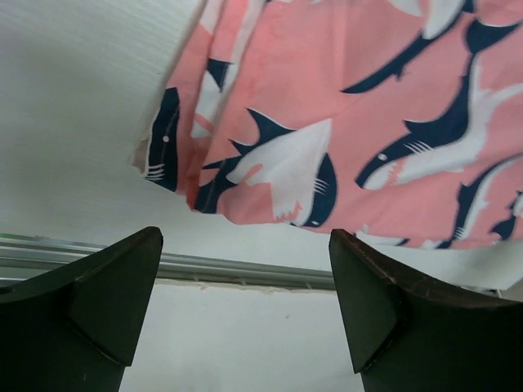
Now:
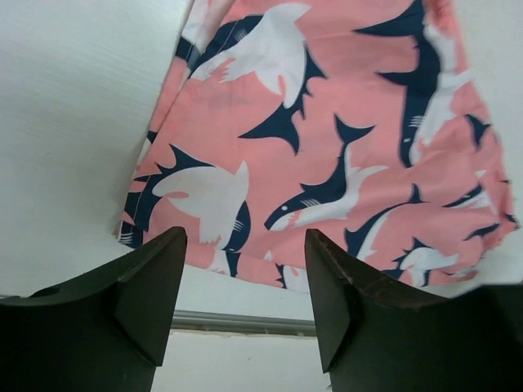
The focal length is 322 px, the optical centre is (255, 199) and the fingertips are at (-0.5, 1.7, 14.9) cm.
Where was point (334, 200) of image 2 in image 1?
[451, 142]
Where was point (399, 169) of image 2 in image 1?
out of view
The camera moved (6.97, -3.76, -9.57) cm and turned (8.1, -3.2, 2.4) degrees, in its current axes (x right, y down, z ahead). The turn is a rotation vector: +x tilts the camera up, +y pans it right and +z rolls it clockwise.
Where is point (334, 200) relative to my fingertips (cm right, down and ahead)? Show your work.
Same point in image 1: (451, 142)
Lens distortion: small
Without the rotation = (451, 142) rotated by (-8.1, 3.2, -2.4) degrees = (471, 178)
Parallax in x = 471 - 334 = 137 px
Pixels from centre = 471 - 255 = 216 px
Depth = (focal length · move right - pixels from centre · move ahead) / parallax = (322 · 6.97 - 216 · (-9.57)) / 137 = (2244.34 - (-2067.12)) / 137 = 4311.46 / 137 = 31.5 cm
Right of the camera = (x - centre x) · depth / focal length = (334 - 255) · 31.5 / 322 = 7.7 cm
Down from the camera = (y - centre y) · depth / focal length = (200 - 199) · 31.5 / 322 = 0.1 cm
From the fingertips = (right, down, depth) - fingertips = (7.7, 0.1, 31.5) - (-0.5, 1.7, 14.9) = (8.2, -1.6, 16.6) cm
If I closed now, would that point be between the fingertips? no
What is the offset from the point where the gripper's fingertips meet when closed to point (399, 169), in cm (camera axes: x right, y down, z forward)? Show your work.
Same point in image 1: out of view, so can't triangulate
Depth by eye ≈ 32.7 cm
Right of the camera = (x - centre x) · depth / focal length = (399 - 255) · 32.7 / 322 = 14.6 cm
Down from the camera = (y - centre y) · depth / focal length = (169 - 199) · 32.7 / 322 = -3.0 cm
From the fingertips = (right, down, depth) - fingertips = (14.6, -3.0, 32.7) - (-0.5, 1.7, 14.9) = (15.1, -4.7, 17.8) cm
If I closed now, would that point be between the fingertips? no
